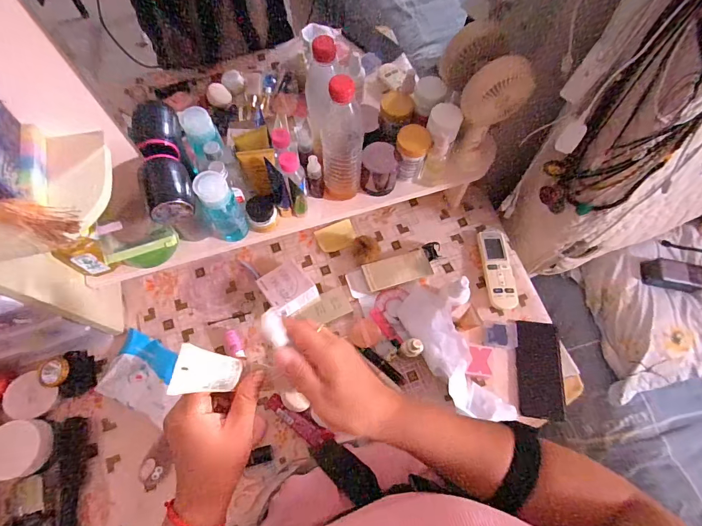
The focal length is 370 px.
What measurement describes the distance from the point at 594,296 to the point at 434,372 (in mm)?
543

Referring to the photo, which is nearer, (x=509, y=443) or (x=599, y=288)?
(x=509, y=443)

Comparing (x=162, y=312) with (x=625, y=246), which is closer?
(x=162, y=312)

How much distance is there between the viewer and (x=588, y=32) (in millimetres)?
490

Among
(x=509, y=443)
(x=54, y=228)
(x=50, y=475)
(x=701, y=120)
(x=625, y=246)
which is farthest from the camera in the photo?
(x=625, y=246)

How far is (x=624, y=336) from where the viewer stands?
84.7 centimetres

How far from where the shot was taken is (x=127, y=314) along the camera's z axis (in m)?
0.664

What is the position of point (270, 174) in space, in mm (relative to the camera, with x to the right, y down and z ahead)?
(-122, -134, 564)

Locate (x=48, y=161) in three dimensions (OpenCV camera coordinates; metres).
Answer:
(-0.339, -0.113, 0.418)

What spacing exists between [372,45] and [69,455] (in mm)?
1039

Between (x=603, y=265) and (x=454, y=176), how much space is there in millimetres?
472

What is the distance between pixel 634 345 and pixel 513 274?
38.9cm

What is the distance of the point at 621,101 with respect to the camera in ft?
1.492

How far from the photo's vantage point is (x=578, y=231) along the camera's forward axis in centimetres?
69.7

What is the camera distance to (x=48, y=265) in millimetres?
501

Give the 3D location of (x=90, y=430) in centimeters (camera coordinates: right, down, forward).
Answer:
(-41.5, 26.6, 59.4)

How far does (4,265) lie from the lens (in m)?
0.426

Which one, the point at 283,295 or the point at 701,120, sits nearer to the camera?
the point at 701,120

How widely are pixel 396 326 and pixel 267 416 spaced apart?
0.264 metres

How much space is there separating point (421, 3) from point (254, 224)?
1283mm

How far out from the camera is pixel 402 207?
0.780 m

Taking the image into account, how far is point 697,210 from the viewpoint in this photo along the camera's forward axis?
2.838 ft

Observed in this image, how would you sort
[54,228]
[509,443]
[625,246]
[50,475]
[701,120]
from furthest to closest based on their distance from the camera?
[625,246] > [50,475] > [701,120] > [54,228] > [509,443]
